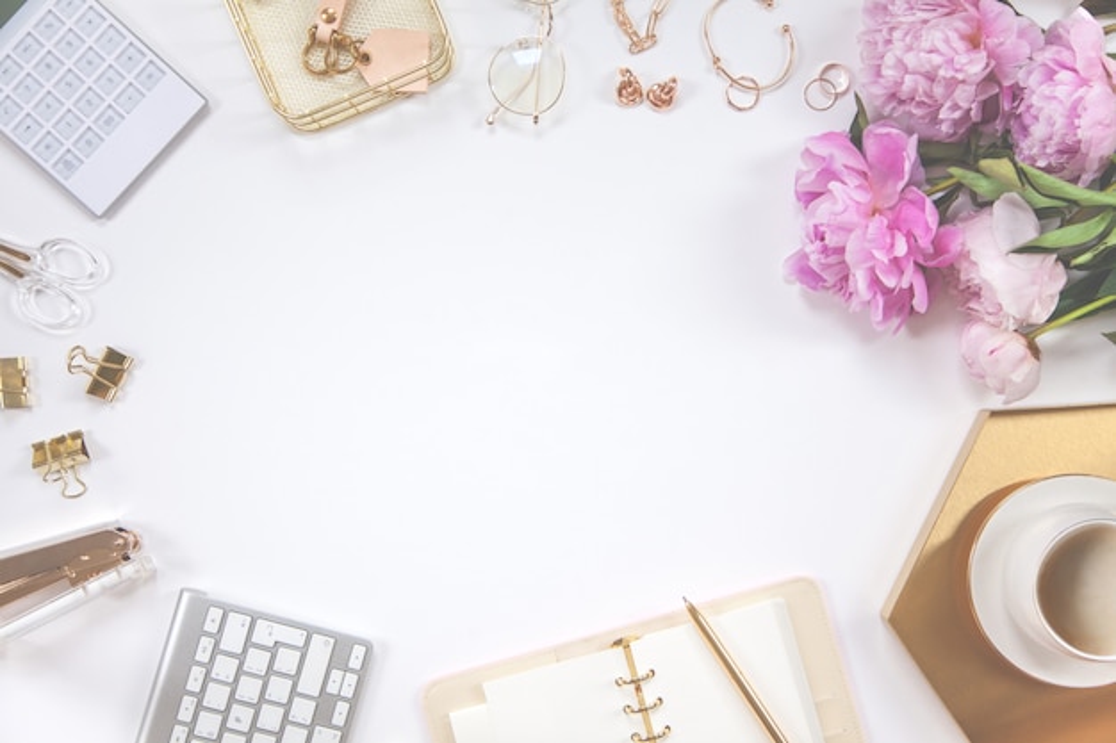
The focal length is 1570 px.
Operator: 200 centimeters — is the pink peony flower at (869, 225) closer than that to the camera?
Robot: Yes.
Operator: In this picture, how far from the camera is the gold binder clip at (61, 462)?
Robot: 104.0 centimeters.
Operator: For the log: distance between the gold binder clip at (61, 462) and the pink peony flower at (869, 225)?
Robot: 54.5 centimeters.
Operator: Find the real distance, not the image one, between the point at (628, 481) and the point at (31, 253).
Robot: 42.4 centimeters.
Operator: Tell me how far it is between the point at (694, 620) and the point at (0, 588).
Robot: 45.2 centimeters.
